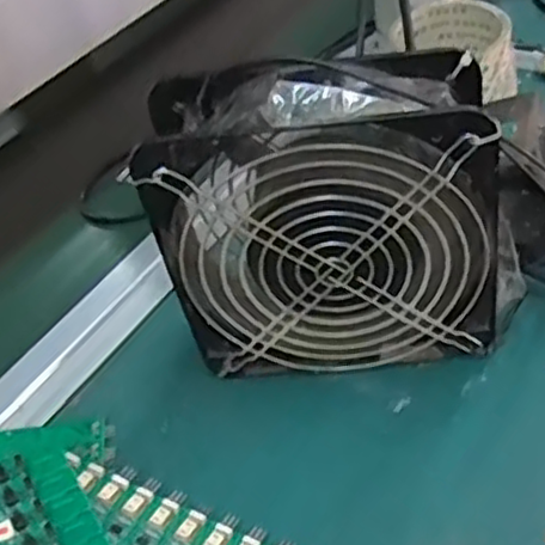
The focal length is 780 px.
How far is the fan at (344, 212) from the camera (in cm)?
36.9
